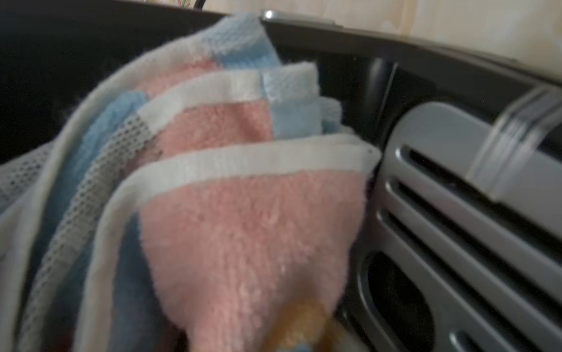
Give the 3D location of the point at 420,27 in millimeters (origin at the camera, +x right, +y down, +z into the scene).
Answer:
(47, -49, 119)

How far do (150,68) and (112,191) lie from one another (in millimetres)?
26

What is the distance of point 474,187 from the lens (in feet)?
0.26

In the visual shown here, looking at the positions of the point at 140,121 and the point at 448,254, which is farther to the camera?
the point at 448,254

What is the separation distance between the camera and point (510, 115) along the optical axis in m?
0.07

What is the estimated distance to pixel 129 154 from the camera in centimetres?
6.4

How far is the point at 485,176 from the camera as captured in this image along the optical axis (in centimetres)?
7.5

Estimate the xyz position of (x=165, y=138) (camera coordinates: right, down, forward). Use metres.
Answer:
(-0.024, -0.007, 0.064)

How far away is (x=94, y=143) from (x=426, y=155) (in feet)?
0.26

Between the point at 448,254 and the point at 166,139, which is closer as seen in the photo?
the point at 166,139

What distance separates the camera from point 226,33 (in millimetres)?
70

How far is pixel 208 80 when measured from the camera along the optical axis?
0.220 feet

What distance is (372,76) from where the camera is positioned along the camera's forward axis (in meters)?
0.10

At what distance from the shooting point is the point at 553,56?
3.40 inches

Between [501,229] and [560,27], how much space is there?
0.05m

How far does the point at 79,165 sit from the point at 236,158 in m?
0.03

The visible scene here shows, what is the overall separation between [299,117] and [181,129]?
2.5cm

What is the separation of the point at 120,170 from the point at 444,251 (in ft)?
0.25

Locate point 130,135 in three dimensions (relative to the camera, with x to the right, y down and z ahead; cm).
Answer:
(-3.1, -0.8, 6.3)

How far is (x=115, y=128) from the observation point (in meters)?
0.06
